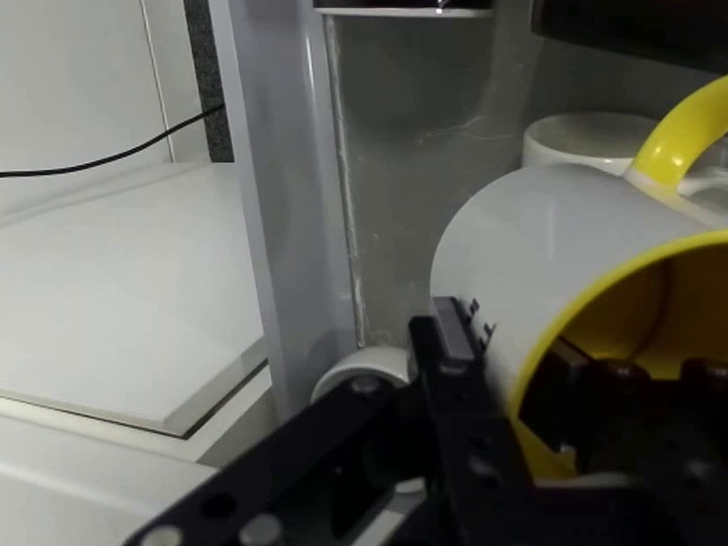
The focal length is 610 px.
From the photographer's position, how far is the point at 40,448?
0.33 meters

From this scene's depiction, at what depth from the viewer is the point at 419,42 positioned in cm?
34.5

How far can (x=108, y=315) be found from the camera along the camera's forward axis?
1.659ft

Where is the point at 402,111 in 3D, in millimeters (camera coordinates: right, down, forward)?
(23, -97, 363)

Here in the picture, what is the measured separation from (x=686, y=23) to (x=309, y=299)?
25.7 cm

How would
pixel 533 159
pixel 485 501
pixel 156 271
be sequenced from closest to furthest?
pixel 485 501 → pixel 533 159 → pixel 156 271

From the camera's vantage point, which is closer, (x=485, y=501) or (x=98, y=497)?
(x=485, y=501)

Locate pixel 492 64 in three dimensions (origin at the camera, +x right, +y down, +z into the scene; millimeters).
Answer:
(70, -114, 333)

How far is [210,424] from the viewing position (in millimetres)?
379

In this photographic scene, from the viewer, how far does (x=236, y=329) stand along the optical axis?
0.46m

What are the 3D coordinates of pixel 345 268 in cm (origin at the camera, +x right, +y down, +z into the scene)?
(-1.3, -0.3, 41.8)

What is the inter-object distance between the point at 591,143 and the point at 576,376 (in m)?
0.18

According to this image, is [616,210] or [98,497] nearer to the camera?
[616,210]

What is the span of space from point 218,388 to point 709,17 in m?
0.33

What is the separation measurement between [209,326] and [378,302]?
0.14 meters

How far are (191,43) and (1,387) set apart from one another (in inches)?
37.24

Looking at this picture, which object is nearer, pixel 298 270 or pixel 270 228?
pixel 270 228

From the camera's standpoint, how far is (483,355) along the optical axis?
136 mm

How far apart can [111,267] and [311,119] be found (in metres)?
0.34

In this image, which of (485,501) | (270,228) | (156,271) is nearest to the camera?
(485,501)

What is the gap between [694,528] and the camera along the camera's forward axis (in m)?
0.08

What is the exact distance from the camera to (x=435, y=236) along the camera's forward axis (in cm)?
38.6

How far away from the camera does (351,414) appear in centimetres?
11.4
